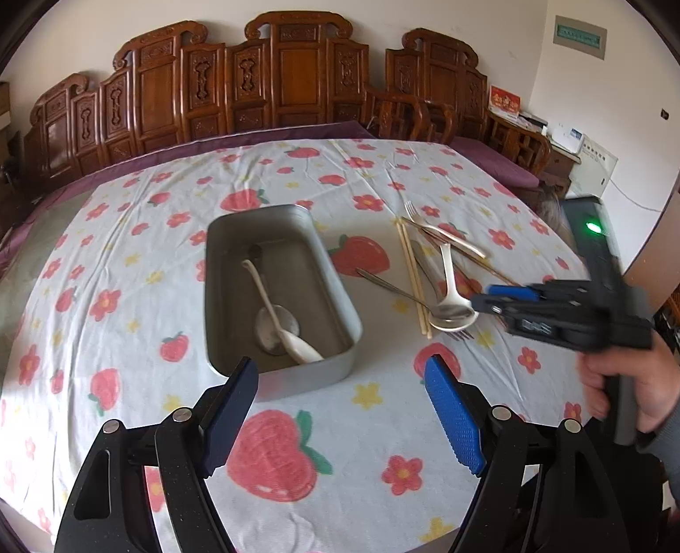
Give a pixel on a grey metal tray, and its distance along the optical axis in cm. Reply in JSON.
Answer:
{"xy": [331, 272], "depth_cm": 25.1}

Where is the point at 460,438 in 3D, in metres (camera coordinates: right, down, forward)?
(0.040, 0.053, 0.071)

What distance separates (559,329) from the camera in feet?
0.441

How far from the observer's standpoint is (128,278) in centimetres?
28.7

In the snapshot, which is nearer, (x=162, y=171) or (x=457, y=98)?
(x=162, y=171)

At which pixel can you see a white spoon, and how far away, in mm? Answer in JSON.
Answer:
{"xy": [272, 307], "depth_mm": 249}

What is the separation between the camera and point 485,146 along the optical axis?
1243 millimetres

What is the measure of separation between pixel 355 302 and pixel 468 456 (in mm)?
230

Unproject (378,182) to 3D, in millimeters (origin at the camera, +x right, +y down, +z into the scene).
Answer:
(73, -183, 500)

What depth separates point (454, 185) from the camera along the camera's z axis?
53.9cm

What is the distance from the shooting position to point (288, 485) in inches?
6.19

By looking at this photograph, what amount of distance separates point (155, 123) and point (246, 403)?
143.3 cm

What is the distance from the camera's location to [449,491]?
15.5 centimetres

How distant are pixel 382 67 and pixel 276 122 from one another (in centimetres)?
64.6

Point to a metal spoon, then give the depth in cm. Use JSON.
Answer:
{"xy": [266, 331], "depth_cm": 25.1}

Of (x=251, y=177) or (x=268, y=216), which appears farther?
(x=251, y=177)

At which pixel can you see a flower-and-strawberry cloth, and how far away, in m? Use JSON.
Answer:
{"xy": [121, 261], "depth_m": 0.308}

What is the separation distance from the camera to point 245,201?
1.387 feet

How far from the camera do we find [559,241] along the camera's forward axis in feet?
1.461

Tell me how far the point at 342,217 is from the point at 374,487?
1.149ft

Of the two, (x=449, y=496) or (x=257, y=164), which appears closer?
(x=449, y=496)
